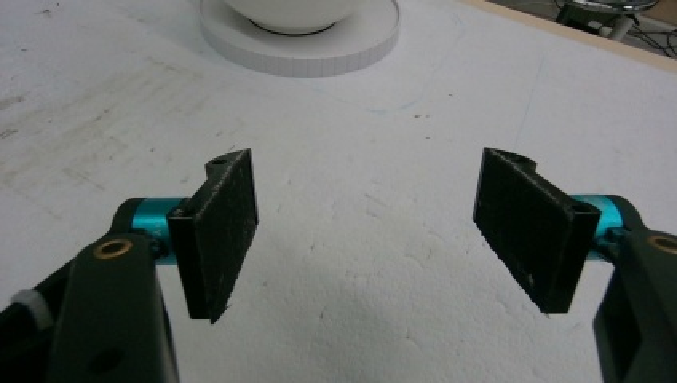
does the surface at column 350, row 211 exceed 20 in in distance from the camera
no
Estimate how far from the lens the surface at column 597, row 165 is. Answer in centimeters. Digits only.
21.6
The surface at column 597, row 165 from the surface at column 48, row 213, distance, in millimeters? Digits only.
310
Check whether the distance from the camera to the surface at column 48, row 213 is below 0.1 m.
no
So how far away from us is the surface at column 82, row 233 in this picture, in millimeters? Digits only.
163
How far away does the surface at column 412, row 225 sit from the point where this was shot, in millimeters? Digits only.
179
